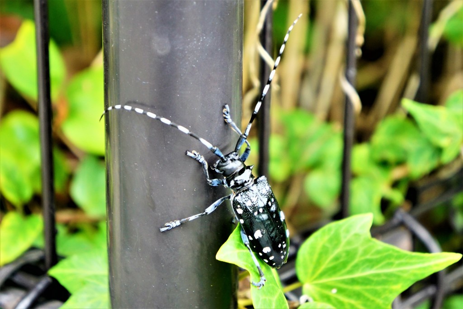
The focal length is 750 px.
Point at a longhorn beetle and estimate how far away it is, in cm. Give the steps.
Pixel: (243, 188)
Edges: (224, 106), (272, 266)
Size in the image = sqrt((272 - 224)^2 + (266 - 106)^2) = 167 px
True size: about 3.8 cm
Depth = focal length * true size / size in the image = 750 * 3.8 / 167 = 17.1 cm
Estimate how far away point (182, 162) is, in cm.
15.0
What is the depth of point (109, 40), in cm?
14.8
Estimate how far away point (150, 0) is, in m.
0.142
